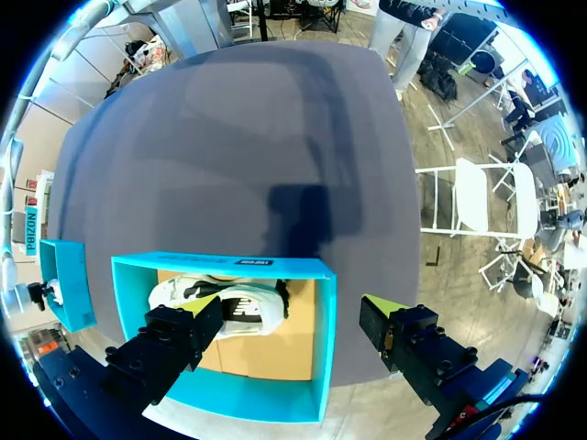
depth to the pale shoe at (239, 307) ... 30.8 cm
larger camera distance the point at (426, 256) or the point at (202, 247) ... the point at (426, 256)
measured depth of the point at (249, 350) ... 34.6 cm
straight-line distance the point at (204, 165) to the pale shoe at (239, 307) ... 29.8 cm
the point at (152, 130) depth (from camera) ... 38.7 cm
